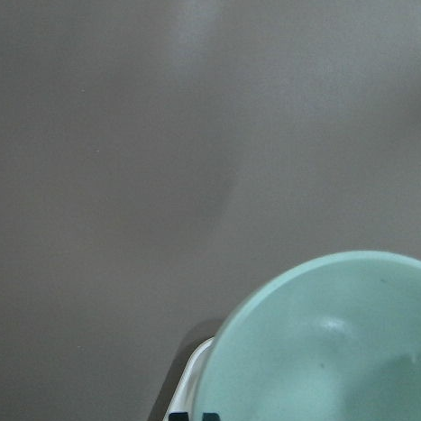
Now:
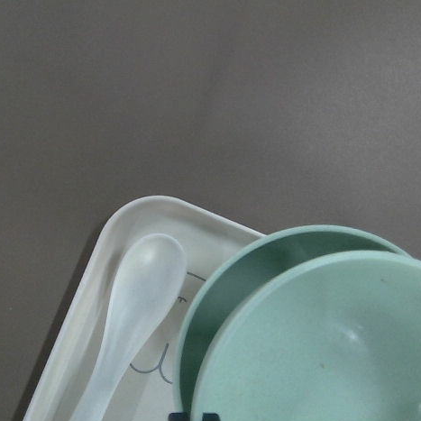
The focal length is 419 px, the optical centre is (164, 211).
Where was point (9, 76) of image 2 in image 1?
[118, 236]
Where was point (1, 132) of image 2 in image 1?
[111, 281]
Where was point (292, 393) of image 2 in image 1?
out of view
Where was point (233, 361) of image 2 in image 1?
out of view
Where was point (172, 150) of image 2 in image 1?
[235, 294]
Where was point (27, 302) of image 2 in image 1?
[127, 413]
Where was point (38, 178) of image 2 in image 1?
[137, 317]
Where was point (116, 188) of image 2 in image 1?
[194, 324]
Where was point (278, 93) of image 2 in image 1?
[308, 252]
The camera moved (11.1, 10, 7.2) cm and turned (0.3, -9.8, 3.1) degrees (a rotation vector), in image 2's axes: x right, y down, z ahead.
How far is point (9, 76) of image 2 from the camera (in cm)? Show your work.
In image 1: (118, 236)
Lens distortion: small
Corrected for the turn = (118, 236) rotated by (-0.3, 9.8, -3.1) degrees = (191, 239)
Parallax in x = 191 − 9 = 182 px
Pixels from centre = 191 − 164 = 27 px
Depth = (focal length × move right − pixels from centre × move ahead) ÷ parallax = (419 × 11.1 − 27 × 7.2) ÷ 182 = (4650.9 − 194.4) ÷ 182 = 4456.5 ÷ 182 = 24.5 cm
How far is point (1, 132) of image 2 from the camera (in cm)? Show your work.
In image 1: (111, 281)
Lens distortion: small
Corrected for the turn = (111, 281) rotated by (-0.3, 9.8, -3.1) degrees = (187, 284)
Parallax in x = 187 − 1 = 186 px
Pixels from centre = 187 − 164 = 23 px
Depth = (focal length × move right − pixels from centre × move ahead) ÷ parallax = (419 × 11.1 − 23 × 7.2) ÷ 186 = (4650.9 − 165.6) ÷ 186 = 4485.3 ÷ 186 = 24.1 cm
